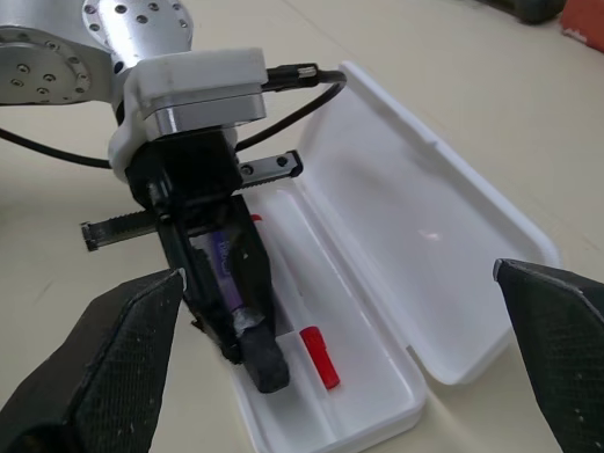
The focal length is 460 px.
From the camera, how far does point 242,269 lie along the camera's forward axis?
21.7 centimetres

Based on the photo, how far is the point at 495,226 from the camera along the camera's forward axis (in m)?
0.216

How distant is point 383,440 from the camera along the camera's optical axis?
8.65 inches

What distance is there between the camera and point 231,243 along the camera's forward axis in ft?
0.727

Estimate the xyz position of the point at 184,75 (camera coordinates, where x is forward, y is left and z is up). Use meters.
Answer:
(0.167, 0.043, 0.055)

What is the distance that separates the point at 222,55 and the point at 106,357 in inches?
5.35

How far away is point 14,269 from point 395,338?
0.240 meters

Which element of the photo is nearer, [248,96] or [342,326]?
[248,96]

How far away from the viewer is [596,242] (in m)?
0.318

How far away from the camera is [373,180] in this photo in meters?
0.292

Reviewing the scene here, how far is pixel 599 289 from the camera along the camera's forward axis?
2.94 inches

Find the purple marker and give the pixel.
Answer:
(225, 272)

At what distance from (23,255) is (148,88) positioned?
19.5 centimetres

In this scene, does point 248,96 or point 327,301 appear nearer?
point 248,96

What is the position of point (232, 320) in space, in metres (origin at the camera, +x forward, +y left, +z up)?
(0.210, 0.032, -0.043)

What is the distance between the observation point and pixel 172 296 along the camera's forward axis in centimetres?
9.3

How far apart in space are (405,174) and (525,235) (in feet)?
0.283

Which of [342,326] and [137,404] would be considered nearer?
[137,404]
